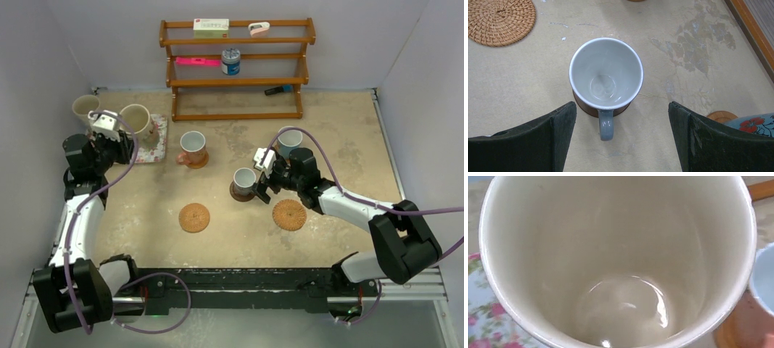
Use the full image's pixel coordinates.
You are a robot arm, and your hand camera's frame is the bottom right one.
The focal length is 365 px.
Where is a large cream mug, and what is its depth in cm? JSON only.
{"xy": [619, 234], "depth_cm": 17.9}
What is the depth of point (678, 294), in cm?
18.2
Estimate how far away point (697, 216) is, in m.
0.152
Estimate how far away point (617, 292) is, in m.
0.194
